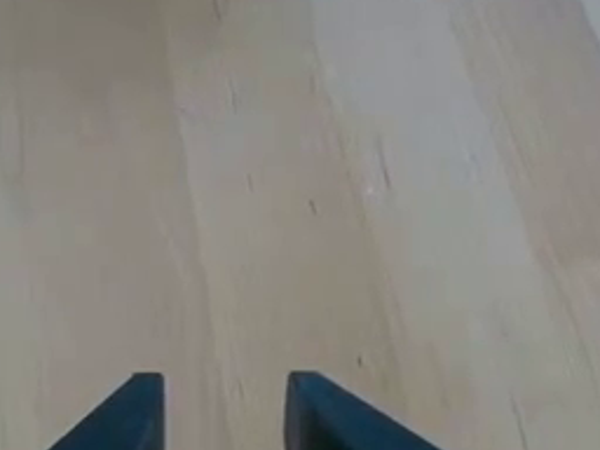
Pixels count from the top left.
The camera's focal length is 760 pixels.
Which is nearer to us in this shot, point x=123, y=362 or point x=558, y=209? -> point x=123, y=362
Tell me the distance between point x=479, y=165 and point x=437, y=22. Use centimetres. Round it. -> 6 centimetres
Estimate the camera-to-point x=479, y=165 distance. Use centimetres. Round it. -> 24 centimetres
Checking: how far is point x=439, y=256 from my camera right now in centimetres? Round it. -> 22 centimetres
